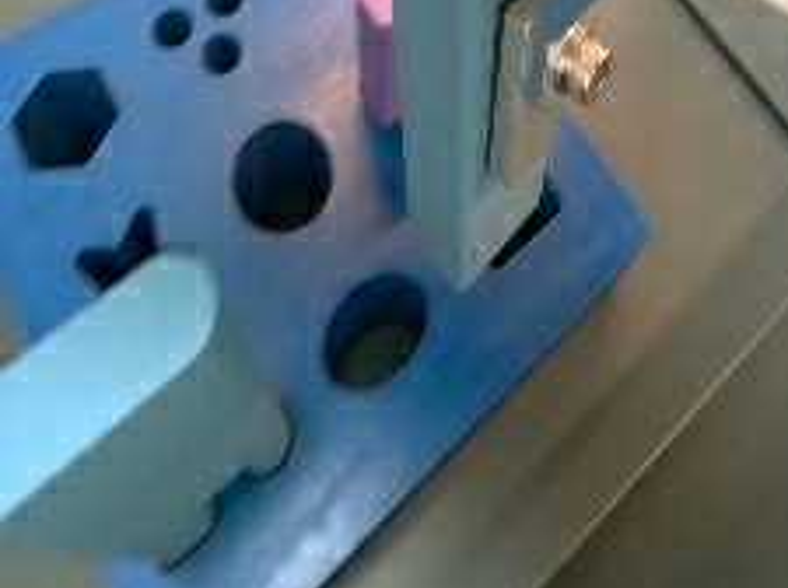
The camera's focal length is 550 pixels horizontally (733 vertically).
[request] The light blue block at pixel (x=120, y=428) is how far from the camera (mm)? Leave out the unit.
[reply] 105
